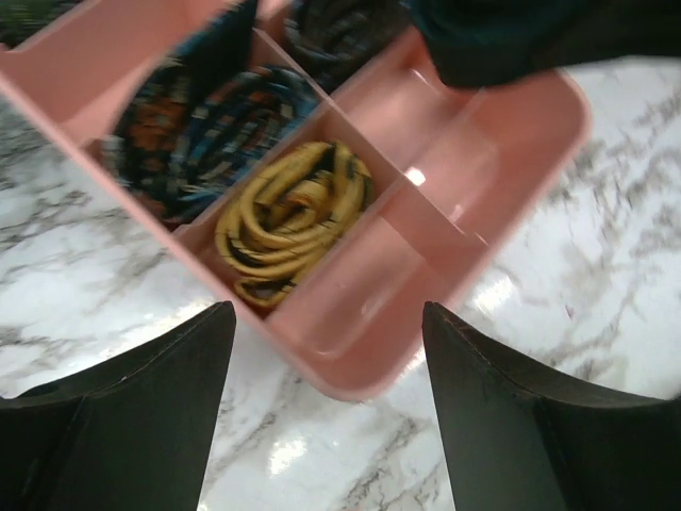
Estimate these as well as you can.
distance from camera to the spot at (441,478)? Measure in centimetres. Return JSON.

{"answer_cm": 28.5}

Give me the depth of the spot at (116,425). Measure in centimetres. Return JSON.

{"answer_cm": 7.5}

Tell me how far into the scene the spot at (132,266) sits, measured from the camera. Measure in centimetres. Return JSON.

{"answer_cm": 26.0}

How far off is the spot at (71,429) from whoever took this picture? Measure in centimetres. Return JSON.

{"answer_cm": 6.3}

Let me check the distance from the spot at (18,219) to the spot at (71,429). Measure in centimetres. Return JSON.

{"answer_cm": 24.8}

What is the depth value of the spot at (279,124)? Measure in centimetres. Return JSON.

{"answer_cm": 22.8}

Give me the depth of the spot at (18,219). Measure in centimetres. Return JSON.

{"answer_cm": 25.0}

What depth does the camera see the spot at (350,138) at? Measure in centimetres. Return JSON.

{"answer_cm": 23.7}

